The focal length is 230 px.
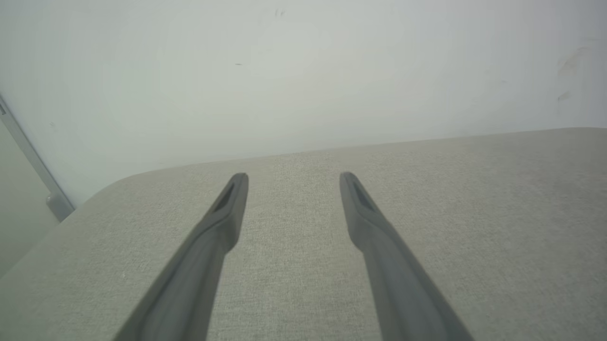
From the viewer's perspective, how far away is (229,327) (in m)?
0.184

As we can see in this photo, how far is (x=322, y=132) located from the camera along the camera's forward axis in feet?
2.012

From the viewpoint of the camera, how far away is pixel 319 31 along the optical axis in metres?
0.500

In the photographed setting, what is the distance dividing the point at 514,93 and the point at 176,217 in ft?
2.680

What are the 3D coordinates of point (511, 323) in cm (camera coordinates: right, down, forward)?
(16.0, 12.3, 16.6)

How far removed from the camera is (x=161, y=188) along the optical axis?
389mm

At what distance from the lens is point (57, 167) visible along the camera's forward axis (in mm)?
641

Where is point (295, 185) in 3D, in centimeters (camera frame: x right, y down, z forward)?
(-1.1, 3.3, 34.5)

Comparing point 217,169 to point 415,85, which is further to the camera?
point 415,85

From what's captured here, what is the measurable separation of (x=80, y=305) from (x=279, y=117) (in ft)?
1.588

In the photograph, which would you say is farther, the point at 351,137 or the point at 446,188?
the point at 351,137

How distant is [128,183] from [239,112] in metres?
0.283

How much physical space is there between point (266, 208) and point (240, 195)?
219mm

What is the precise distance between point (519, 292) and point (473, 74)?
55.3 centimetres

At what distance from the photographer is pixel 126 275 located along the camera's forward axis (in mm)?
236

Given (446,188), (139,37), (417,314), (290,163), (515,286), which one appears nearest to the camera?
(417,314)

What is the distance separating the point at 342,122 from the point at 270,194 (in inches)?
13.57

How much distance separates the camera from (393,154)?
0.402 m

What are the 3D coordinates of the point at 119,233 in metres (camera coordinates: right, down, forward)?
(-0.240, 0.092, 0.295)

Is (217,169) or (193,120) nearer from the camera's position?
(217,169)

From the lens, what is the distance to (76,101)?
0.551 m

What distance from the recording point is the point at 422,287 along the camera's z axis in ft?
0.184

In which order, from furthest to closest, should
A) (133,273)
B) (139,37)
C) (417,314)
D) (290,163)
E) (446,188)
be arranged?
1. (139,37)
2. (290,163)
3. (446,188)
4. (133,273)
5. (417,314)
